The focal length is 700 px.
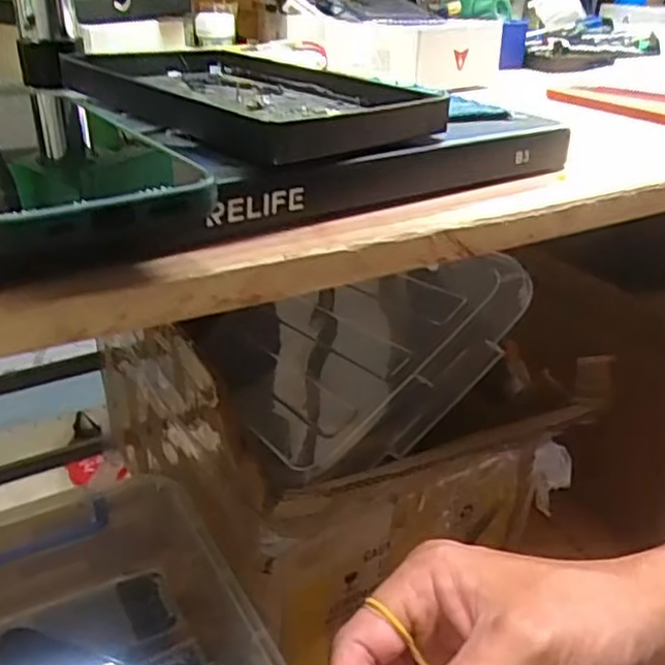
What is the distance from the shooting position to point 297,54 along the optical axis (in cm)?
44.9

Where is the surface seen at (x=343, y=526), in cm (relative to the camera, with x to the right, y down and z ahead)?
(1.0, 18.0, 64.9)

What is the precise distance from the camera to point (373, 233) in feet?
0.875

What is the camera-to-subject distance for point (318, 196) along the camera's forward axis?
269 millimetres

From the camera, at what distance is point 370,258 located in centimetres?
26.3

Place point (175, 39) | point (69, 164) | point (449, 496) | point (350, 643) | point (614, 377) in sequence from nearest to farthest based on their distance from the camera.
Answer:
point (350, 643) → point (69, 164) → point (175, 39) → point (614, 377) → point (449, 496)

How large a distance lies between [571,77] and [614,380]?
0.288 m

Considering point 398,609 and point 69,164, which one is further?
point 69,164

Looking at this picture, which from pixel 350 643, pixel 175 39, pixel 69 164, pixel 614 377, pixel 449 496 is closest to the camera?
pixel 350 643

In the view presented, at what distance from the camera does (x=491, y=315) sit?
0.609 m

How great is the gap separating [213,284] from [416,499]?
510 mm

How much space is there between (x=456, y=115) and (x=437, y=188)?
56mm

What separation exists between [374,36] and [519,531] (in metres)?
0.627

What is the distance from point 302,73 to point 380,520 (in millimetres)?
456

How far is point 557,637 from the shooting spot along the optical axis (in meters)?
0.240

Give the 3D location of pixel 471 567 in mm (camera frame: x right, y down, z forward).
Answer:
(54, 91, 270)

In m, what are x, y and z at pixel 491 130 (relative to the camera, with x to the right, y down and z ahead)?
(0.075, -0.095, 0.328)

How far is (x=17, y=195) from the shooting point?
1.299 feet

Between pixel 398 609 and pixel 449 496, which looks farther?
pixel 449 496

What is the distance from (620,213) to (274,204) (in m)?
0.173

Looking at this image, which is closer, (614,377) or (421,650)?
(421,650)

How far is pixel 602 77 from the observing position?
65.3 cm

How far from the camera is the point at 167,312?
0.745ft
